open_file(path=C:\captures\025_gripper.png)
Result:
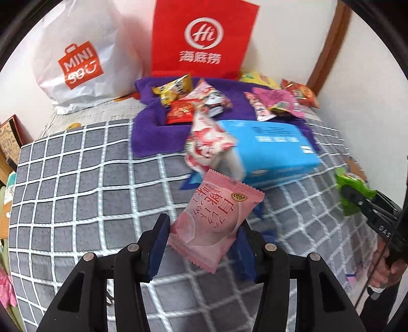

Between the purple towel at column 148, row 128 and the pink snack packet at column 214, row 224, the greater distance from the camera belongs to the purple towel.
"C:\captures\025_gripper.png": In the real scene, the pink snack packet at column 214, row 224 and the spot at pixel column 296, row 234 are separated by 15.1 cm, point to point.
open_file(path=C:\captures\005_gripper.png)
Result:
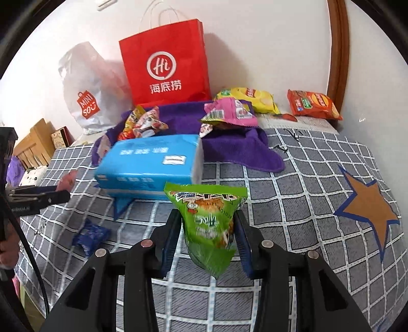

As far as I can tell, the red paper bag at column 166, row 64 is 33.0 cm from the camera.
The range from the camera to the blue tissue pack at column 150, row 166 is 18.5 cm.
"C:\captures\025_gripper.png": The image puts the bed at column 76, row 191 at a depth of 16.0 cm.
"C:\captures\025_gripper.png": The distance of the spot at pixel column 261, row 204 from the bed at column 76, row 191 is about 24.9 cm.
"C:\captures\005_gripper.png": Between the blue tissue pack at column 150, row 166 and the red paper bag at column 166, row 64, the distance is 31.5 cm.
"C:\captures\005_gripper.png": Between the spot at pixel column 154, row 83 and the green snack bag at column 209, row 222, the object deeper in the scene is the spot at pixel column 154, row 83.
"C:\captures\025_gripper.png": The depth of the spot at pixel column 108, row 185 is 17.4 cm.
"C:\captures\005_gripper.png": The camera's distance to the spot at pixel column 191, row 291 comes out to 12.1 cm.
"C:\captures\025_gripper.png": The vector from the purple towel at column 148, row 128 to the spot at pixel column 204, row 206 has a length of 13.9 cm.
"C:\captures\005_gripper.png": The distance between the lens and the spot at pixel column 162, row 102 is 41.0 cm.
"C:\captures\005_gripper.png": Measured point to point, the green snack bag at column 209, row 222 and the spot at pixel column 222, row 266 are 3.4 cm apart.
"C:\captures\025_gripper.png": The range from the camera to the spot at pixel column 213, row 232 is 9.9 cm.
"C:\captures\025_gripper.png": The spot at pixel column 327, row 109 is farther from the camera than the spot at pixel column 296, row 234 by 32.3 cm.
